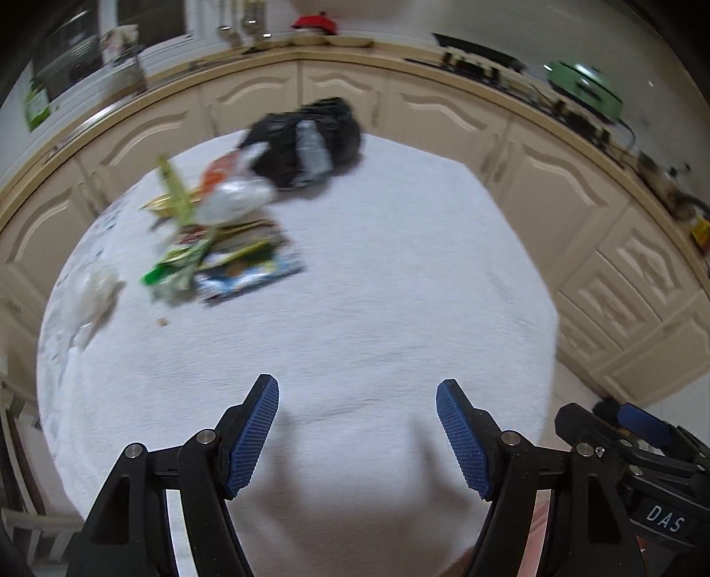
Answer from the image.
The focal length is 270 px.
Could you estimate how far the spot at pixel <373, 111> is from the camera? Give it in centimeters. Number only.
76.9
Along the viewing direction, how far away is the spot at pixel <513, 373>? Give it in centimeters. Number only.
19.3
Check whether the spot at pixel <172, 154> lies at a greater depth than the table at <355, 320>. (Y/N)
Y
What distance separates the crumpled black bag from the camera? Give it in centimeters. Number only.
23.8
